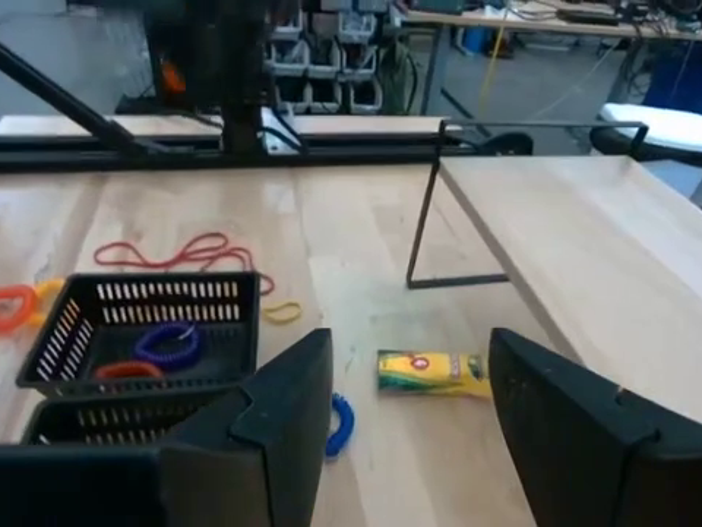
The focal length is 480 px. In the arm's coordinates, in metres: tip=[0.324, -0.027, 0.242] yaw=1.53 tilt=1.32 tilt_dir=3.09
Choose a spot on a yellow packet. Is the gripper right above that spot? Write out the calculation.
Yellow packet: pixel (433, 372)
Going straight down, the gripper lands: below the image
Offset right in the image ~ 0.058 m
Offset up in the image ~ 0.188 m
Image right, in the arm's axes = (cos(yaw), sin(yaw)) = (cos(1.53), sin(1.53)) = (0.041, 0.999)
Image up, in the arm's axes = (-sin(yaw), cos(yaw)) = (-0.999, 0.041)
Move = offset right * image right + offset up * image up = 0.058 * (0.041, 0.999) + 0.188 * (-0.999, 0.041) = (-0.185, 0.066) m
Target = tip + move = (0.324, -0.027) + (-0.185, 0.066) = (0.139, 0.039) m
Length of the move = sqrt((-0.185)**2 + 0.066**2) = 0.196 m
Lined up (within 0.02 m)? 0.196 >= 0.02, so no
